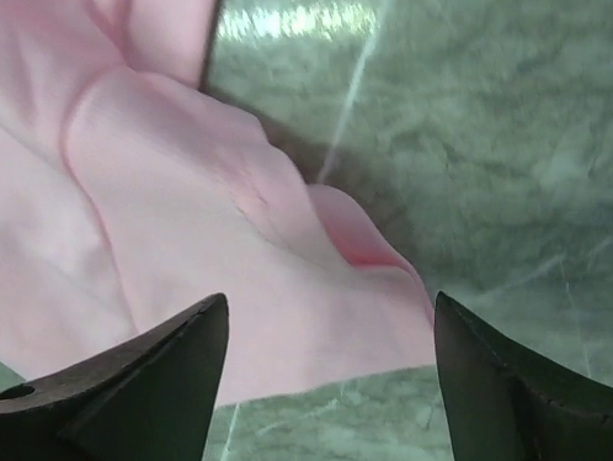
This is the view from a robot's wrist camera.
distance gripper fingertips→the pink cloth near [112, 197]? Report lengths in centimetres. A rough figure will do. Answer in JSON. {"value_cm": 9}
